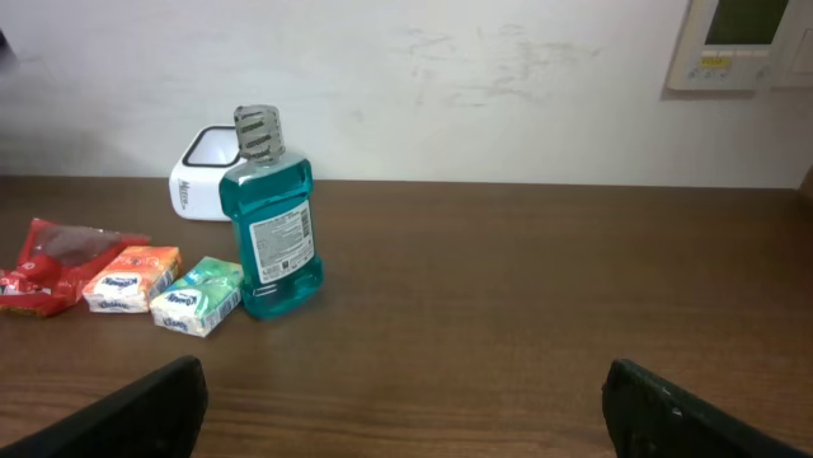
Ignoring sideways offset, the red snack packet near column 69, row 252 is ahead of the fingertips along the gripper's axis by 27.0 cm.
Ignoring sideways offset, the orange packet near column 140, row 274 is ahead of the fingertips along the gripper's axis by 24.6 cm.
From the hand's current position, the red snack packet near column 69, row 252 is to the left.
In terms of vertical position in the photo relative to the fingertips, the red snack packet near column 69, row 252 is further up.
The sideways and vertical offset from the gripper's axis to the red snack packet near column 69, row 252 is 32.0 cm to the left and 11.2 cm down.
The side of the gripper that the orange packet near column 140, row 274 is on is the left.
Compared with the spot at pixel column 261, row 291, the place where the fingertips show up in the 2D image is lower.
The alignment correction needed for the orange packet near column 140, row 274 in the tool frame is 23.9 cm to the left and 12.1 cm down.
